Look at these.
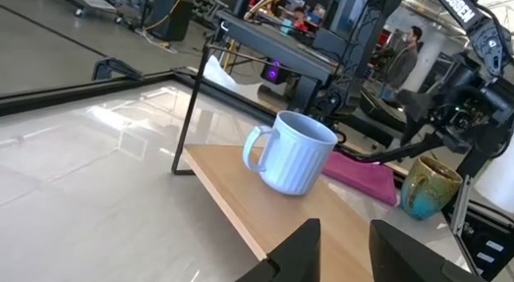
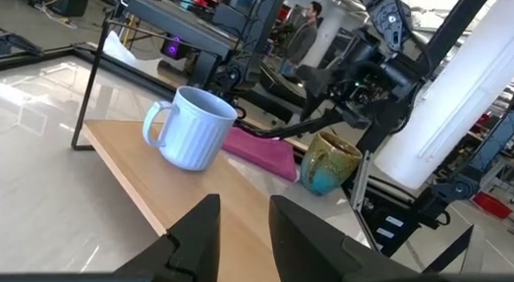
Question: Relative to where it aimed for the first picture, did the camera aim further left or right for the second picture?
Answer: right

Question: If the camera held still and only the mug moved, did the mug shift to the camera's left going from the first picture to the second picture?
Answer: yes

